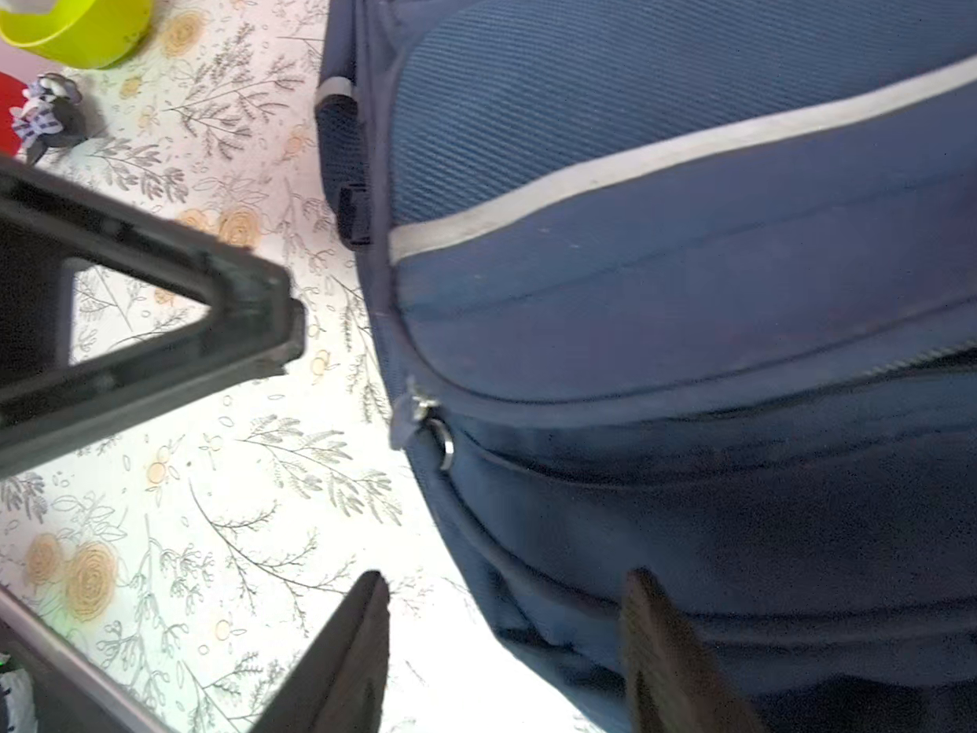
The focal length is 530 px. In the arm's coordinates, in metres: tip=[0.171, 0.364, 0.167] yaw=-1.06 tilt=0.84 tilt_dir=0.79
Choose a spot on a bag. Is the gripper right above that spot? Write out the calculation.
Bag: pixel (821, 331)
Going straight down, the gripper lands at: (548, 570)
Offset right in the picture ≈ 0.064 m
Offset up in the picture ≈ 0.048 m
Picture right, in the arm's axes = (cos(yaw), sin(yaw)) = (cos(-1.06), sin(-1.06)) = (0.489, -0.872)
Picture up, in the arm's axes = (-sin(yaw), cos(yaw)) = (0.872, 0.489)
Move = offset right · picture right + offset up · picture up = 0.064 · (0.489, -0.872) + 0.048 · (0.872, 0.489) = (0.073, -0.032) m
New position = tip + move = (0.171, 0.364) + (0.073, -0.032) = (0.244, 0.332) m
Length of the move = √(0.073² + (-0.032)²) = 0.080 m
Lined up (within 0.02 m)? 0.080 ≥ 0.02, so no
